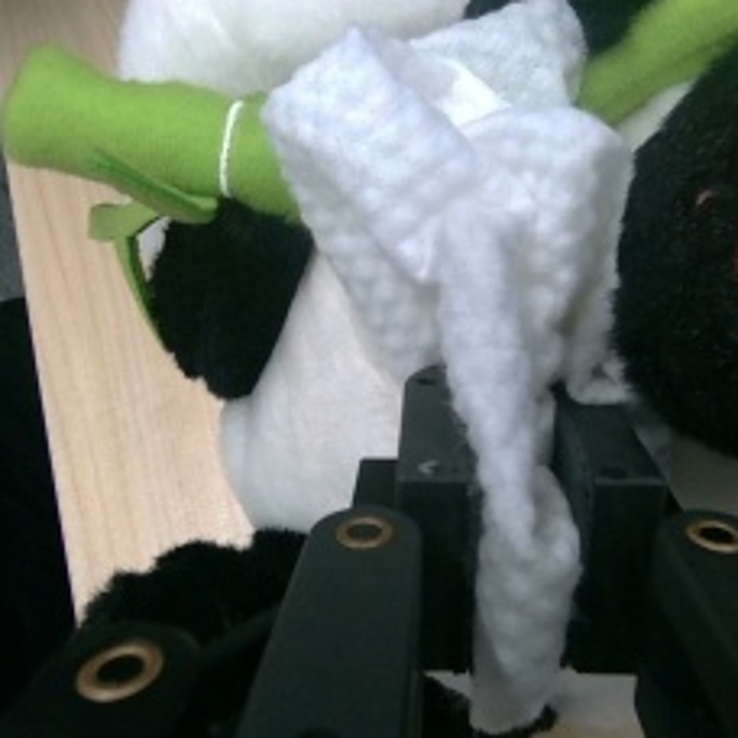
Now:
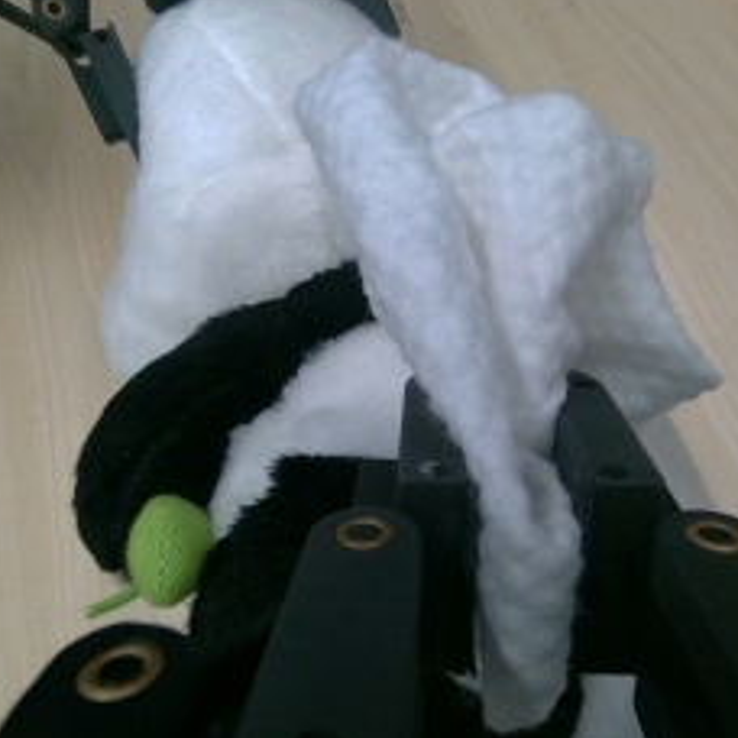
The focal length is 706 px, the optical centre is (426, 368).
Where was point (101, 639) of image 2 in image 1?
on the gripper
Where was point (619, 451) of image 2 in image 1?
on the gripper
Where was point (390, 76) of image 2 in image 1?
moved
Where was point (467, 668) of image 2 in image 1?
on the gripper
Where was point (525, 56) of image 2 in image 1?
out of view
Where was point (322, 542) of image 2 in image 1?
on the gripper
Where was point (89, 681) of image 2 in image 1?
on the gripper
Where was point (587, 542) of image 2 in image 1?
on the gripper
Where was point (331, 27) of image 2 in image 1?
out of view
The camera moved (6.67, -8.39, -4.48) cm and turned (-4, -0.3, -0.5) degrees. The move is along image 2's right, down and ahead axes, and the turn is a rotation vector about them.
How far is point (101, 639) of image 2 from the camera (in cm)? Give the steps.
In image 1: it moves with the camera, so can't triangulate
Estimated depth ≈ 5.9 cm
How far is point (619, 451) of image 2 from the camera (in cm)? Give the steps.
In image 1: it moves with the camera, so can't triangulate
Estimated depth ≈ 8.2 cm
